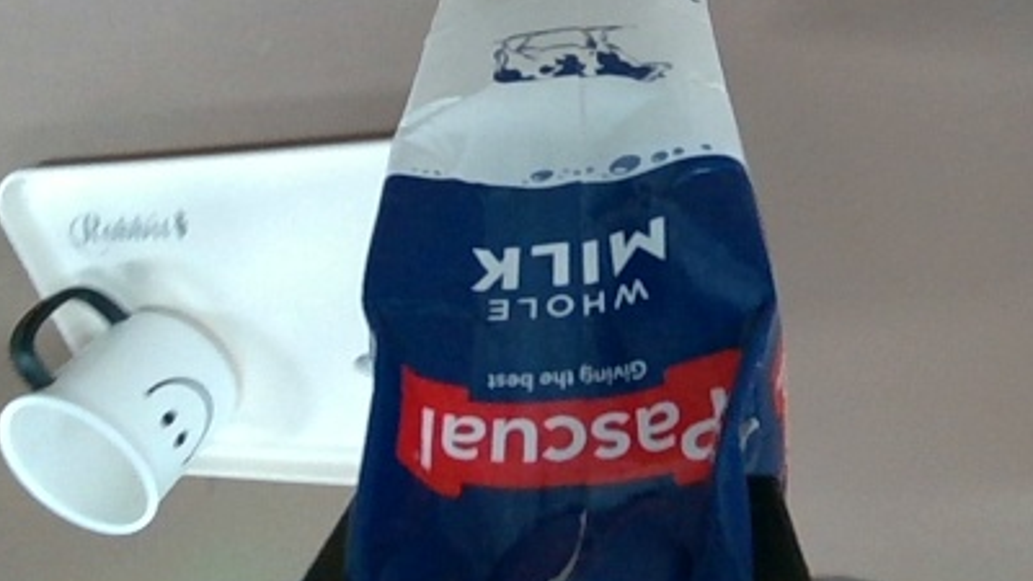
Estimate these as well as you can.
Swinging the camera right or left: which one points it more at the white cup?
Left.
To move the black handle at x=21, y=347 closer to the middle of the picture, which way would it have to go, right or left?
Right.
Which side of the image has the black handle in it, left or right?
Left.
